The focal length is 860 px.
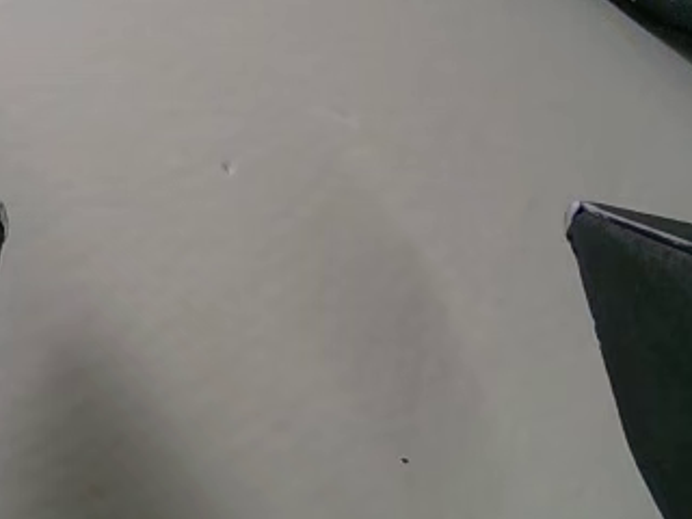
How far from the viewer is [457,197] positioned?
162 millimetres

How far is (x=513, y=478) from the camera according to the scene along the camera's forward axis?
140 millimetres

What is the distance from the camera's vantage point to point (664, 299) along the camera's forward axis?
0.09 meters

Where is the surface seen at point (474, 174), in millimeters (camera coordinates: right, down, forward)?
(24, -17, 167)

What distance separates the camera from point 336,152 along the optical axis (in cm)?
15.5

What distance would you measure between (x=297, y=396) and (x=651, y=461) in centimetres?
5.6

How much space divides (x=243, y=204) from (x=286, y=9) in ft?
0.15

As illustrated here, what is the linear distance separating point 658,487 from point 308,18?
0.11 metres

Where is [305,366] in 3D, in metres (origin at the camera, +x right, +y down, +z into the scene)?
(-0.007, 0.016, 0.135)

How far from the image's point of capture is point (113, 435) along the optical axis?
11.4 cm

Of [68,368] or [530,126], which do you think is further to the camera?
[530,126]

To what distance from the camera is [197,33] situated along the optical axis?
0.15 metres

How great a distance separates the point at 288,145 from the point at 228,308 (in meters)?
0.04

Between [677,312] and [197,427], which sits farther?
[197,427]

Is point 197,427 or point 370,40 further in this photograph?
point 370,40

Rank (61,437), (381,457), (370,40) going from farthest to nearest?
1. (370,40)
2. (381,457)
3. (61,437)

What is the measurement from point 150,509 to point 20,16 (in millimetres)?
85

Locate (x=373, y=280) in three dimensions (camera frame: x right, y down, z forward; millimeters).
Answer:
(4, 3, 146)

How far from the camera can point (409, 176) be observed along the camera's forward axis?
0.16m

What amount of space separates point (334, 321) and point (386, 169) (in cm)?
3.3

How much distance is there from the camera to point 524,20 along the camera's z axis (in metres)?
0.20

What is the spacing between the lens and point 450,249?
15.6 centimetres

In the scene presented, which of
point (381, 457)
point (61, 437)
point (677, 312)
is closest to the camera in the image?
point (677, 312)
